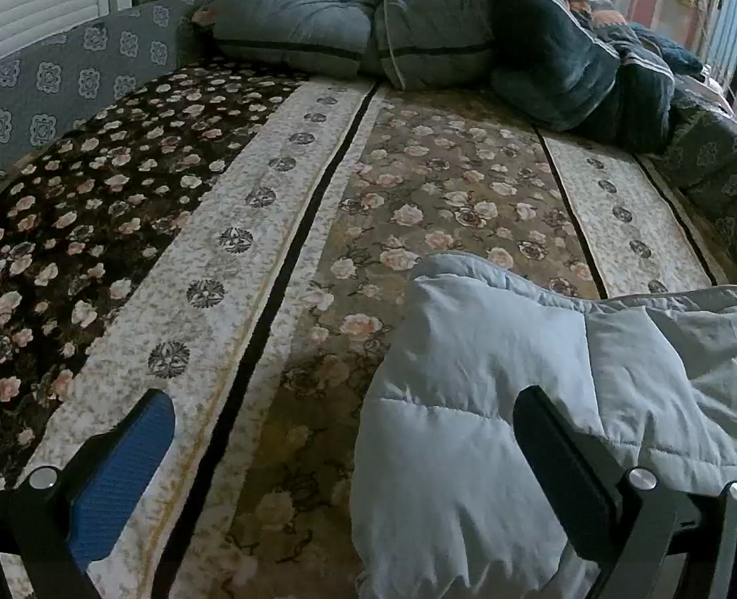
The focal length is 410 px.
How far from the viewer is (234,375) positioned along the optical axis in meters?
0.39

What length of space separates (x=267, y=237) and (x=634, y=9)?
2.23m

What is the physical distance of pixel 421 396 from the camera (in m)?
0.25

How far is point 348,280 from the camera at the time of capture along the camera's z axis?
0.50 meters

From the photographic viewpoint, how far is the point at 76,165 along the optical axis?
2.126 ft

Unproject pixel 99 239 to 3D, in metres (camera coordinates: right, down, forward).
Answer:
(-0.389, -0.085, 0.512)

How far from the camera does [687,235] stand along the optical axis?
65.8 centimetres

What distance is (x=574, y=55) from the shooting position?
798mm

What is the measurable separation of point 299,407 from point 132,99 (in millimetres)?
955

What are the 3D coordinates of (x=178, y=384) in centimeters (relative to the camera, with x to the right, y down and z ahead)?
(-18.5, 8.5, 37.6)

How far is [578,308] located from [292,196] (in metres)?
0.45

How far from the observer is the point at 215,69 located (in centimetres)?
103.8

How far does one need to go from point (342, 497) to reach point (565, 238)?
50.6cm

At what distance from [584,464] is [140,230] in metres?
0.61

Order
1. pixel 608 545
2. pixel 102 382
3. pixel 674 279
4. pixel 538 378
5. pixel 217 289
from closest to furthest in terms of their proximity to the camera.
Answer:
pixel 608 545 < pixel 538 378 < pixel 102 382 < pixel 217 289 < pixel 674 279

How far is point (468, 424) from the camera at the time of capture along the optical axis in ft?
0.76

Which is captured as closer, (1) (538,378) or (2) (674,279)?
(1) (538,378)

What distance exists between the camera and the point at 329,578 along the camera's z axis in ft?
0.87

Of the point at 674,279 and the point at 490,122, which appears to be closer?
the point at 674,279

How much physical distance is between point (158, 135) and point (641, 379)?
0.90 m

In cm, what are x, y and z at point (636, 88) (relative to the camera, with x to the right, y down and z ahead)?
(70.3, -52.9, 81.0)

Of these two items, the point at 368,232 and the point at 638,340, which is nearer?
the point at 638,340

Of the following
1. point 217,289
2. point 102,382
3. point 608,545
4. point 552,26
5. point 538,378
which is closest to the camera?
point 608,545
